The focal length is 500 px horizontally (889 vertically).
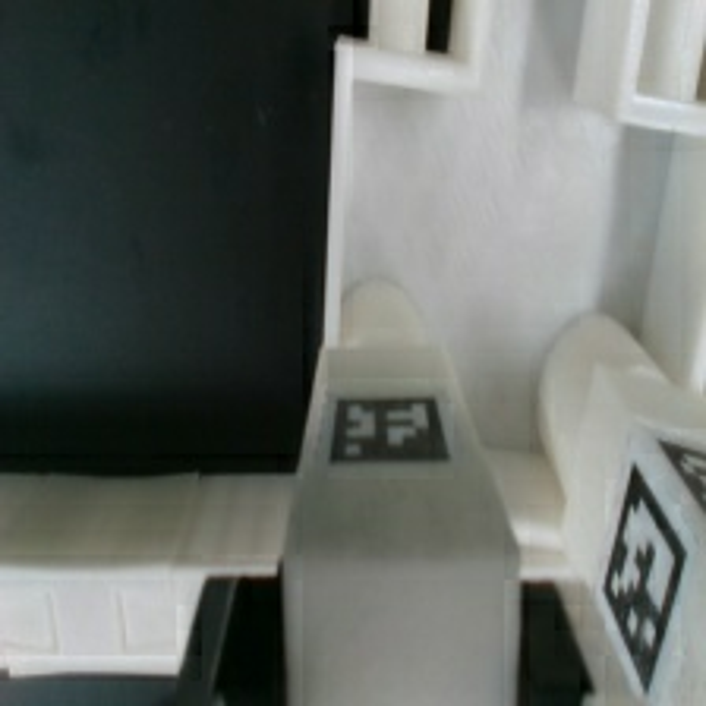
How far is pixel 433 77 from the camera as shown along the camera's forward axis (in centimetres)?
12.3

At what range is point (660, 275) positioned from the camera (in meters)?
0.149

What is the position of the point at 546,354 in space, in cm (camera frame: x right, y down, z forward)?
(6.0, 0.1, 15.8)

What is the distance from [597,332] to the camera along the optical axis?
14.7cm

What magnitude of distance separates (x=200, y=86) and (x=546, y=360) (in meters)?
0.115

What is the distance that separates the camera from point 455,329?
156 millimetres

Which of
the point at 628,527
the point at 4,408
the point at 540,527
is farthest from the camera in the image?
the point at 4,408

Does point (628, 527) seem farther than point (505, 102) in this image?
No

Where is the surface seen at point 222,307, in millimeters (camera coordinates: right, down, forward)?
(-43, -7, 156)

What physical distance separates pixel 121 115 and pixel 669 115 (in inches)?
5.89

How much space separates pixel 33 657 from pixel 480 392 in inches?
5.65

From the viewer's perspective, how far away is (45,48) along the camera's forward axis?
0.461 ft

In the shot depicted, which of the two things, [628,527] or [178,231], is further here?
[178,231]

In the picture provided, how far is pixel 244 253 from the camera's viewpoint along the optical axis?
6.00 inches

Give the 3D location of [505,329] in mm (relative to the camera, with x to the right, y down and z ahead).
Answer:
(46, -3, 156)

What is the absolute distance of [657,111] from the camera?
0.420ft

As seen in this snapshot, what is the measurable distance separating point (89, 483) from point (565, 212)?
0.157 meters

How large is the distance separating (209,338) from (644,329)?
135mm

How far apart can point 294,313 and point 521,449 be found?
0.078m

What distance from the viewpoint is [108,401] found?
0.531ft

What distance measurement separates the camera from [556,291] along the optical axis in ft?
0.505

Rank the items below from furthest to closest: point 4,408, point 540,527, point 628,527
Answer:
1. point 4,408
2. point 540,527
3. point 628,527

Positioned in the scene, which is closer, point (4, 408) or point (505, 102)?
point (505, 102)
